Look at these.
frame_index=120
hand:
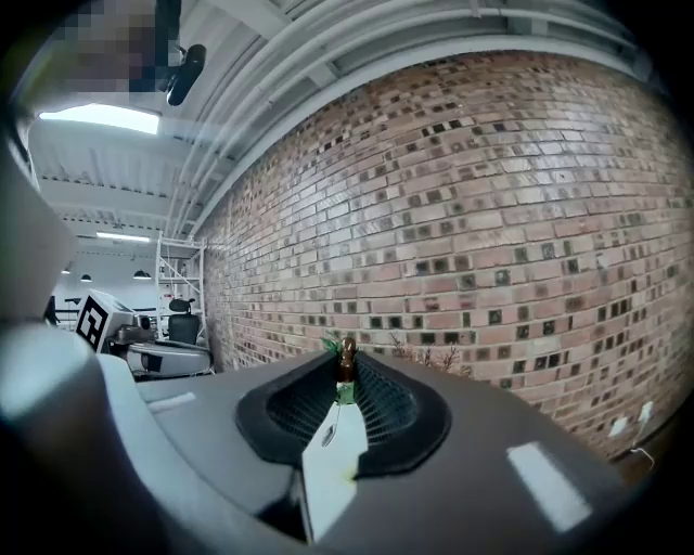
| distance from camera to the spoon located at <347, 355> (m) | 0.103 |
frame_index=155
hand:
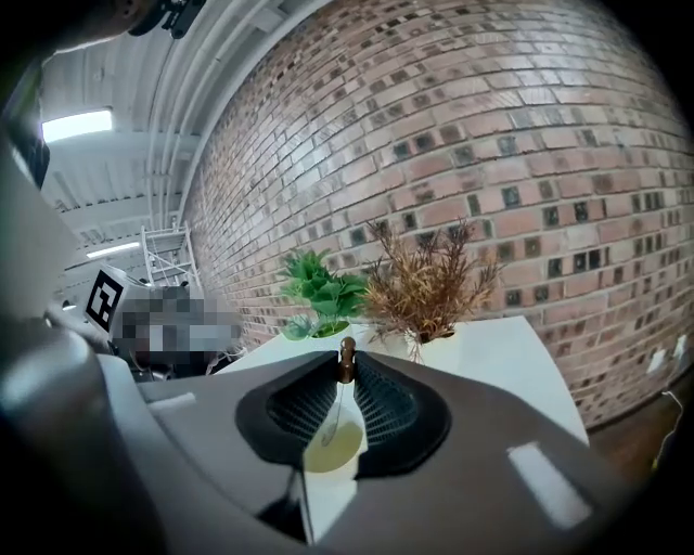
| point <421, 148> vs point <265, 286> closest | point <421, 148> |
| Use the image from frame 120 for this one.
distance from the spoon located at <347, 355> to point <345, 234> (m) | 0.615 |
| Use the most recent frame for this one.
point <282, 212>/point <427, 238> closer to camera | point <427, 238> |
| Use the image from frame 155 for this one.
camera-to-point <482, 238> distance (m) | 0.309 |
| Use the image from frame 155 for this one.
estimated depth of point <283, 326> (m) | 0.805 |
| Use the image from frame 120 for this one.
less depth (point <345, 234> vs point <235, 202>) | point <345, 234> |
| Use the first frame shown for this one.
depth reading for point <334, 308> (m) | 0.692 |
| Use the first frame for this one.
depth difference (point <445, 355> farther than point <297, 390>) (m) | 0.400 |
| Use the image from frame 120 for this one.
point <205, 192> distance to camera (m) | 1.818 |
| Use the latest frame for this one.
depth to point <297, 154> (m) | 0.508 |
